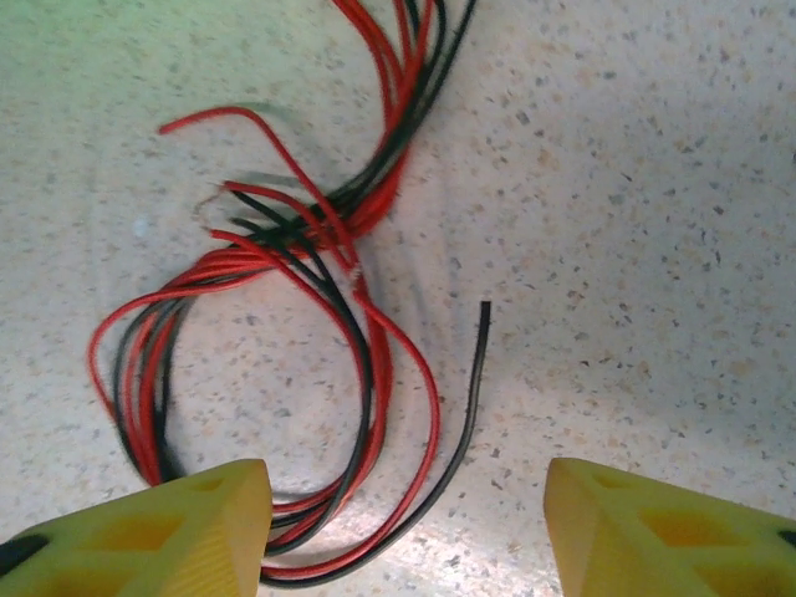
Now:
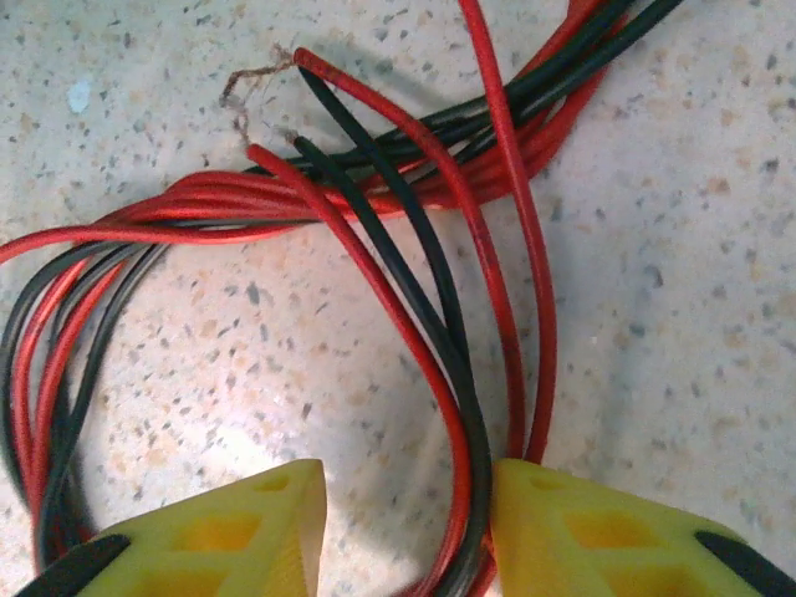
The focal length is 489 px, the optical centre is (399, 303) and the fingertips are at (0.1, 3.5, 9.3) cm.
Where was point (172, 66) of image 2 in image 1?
[188, 200]
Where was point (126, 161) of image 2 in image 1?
[170, 258]
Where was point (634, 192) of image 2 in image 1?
[437, 220]
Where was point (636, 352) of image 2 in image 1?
[455, 307]
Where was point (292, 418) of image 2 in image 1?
[282, 388]
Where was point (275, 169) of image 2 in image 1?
[240, 243]
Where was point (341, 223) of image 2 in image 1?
[283, 266]
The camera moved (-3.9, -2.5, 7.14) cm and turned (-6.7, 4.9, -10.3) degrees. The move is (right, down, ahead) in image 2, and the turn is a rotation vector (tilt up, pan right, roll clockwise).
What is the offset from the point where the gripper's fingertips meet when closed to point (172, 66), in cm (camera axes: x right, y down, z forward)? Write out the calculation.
Match in image 1: (188, 200)
Lens distortion: small
Without the rotation = (188, 200) rotated by (6.7, -4.9, 10.3) degrees = (157, 90)
Shift in y = 90 − 66 = 24 px
Pixels from centre = 90 − 303 = -213 px
Depth = (focal length × move down − pixels from centre × move ahead) / shift = (489 × (-2.5) − (-213) × 7.14) / 24 = (-1222.5 − (-1520.82)) / 24 = 298.32 / 24 = 12.4 cm
Right of the camera = (x − centre x) × depth / focal length = (172 − 399) × 12.4 / 489 = -5.8 cm
Down from the camera = (y − centre y) × depth / focal length = (66 − 303) × 12.4 / 489 = -6.0 cm
Offset = (right, down, depth) − fingertips = (-5.8, -6.0, 12.4) − (0.1, 3.5, 9.3) = (-5.9, -9.5, 3.1) cm
Between the fingers? no
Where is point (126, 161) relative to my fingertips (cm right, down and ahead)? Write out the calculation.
Match in image 1: (170, 258)
Lens distortion: small, but the point shifts too little to triangulate reliably
Depth ≈ 12.1 cm
Right of the camera ≈ -6.9 cm
Down from the camera ≈ -3.6 cm
Offset = (right, down, depth) − fingertips = (-6.9, -3.6, 12.1) − (0.1, 3.5, 9.3) = (-7.0, -7.1, 2.8) cm
Between the fingers? no
